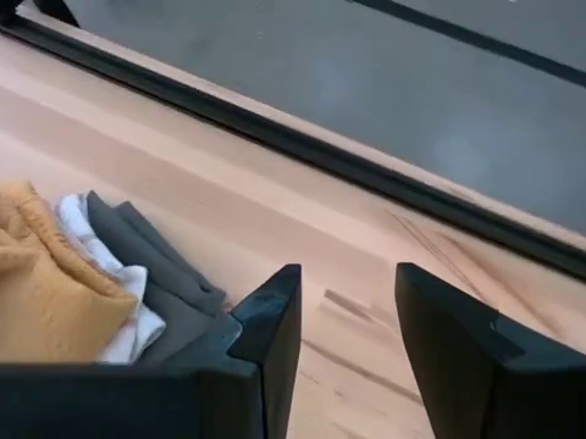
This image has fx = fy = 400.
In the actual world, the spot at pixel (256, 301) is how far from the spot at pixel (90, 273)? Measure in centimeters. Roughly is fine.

21

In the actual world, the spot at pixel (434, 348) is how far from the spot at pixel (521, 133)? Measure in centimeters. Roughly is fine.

148

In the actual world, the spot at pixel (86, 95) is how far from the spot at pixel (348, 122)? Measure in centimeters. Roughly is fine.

103

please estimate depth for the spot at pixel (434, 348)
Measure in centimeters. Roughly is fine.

8

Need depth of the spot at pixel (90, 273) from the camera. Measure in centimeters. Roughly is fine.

25

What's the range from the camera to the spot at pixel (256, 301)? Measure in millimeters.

80

